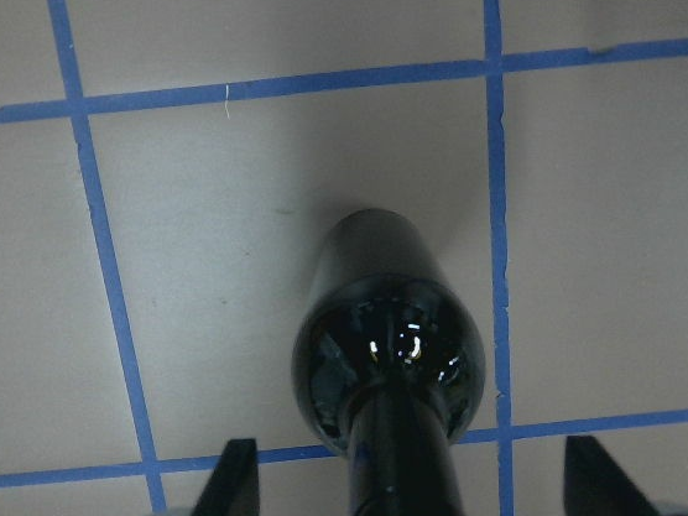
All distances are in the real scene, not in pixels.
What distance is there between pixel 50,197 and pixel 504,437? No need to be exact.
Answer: My estimate is 0.33 meters.
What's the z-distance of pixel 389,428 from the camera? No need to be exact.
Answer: 0.16 meters from the camera.
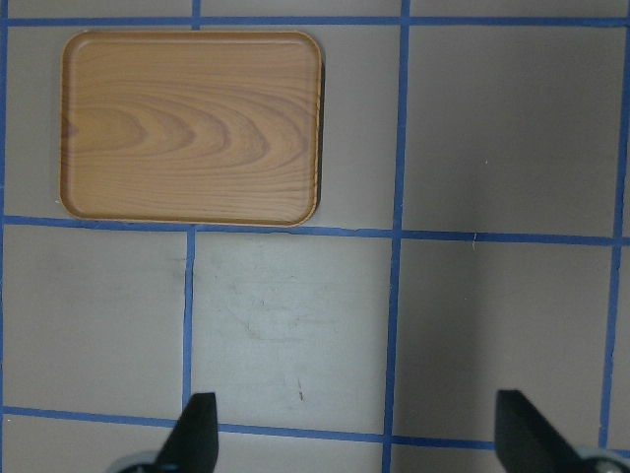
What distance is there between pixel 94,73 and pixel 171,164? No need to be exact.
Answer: My estimate is 0.14 meters.
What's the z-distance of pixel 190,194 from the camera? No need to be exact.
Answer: 0.54 meters from the camera.
